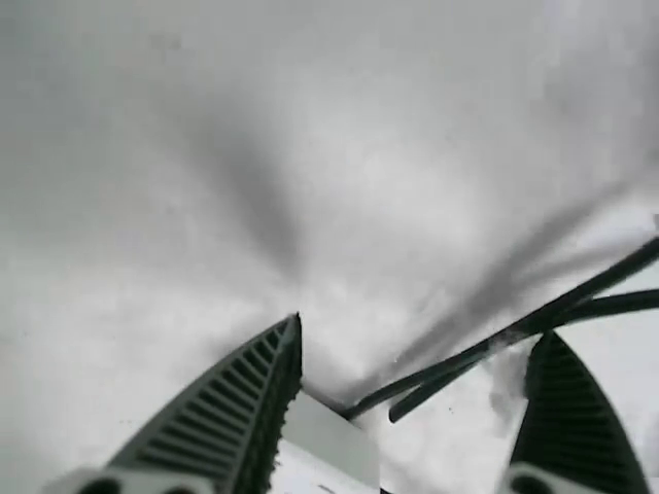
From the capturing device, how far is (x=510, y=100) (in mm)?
95

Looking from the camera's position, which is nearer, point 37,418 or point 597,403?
point 597,403

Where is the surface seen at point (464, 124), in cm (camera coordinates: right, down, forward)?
(3.1, -2.5, 9.9)

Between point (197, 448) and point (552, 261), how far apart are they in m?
0.090

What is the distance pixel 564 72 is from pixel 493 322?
6.6 cm

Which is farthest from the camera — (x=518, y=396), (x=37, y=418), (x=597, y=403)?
(x=37, y=418)

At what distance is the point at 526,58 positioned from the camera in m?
0.090

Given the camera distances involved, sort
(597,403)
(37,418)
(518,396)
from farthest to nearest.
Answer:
1. (37,418)
2. (518,396)
3. (597,403)

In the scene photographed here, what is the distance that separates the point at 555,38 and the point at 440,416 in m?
0.115

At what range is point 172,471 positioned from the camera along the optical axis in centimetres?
8.2

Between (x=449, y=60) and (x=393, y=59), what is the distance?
0.011m

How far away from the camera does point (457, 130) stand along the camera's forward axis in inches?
3.93

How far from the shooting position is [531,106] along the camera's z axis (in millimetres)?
95

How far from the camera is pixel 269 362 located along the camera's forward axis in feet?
0.351

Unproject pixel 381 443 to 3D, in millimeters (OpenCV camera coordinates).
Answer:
(22, 72, 168)

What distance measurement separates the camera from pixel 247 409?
0.094 metres

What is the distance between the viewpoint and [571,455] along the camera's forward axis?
0.272 ft

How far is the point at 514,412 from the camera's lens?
0.146 metres

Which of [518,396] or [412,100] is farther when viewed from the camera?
[518,396]

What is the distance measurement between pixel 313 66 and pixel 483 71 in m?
0.034

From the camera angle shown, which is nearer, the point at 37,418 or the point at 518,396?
the point at 518,396

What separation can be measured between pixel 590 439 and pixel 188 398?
7.5 cm

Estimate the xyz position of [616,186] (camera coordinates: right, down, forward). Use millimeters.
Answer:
(64, -12, 101)
